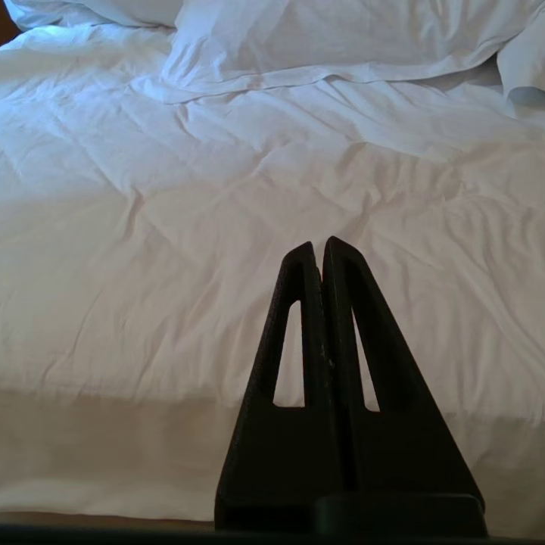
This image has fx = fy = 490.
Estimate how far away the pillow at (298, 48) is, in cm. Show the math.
Real span ≈ 60.8 cm
Edges: (172, 48), (497, 48)
Apparent span = 497 - 172 = 325 px
Distance = focal length · real span / apparent span = 490 · 60.8 / 325 = 91.7 cm
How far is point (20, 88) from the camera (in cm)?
93.0
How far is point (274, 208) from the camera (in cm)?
64.5
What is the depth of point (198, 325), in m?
0.512
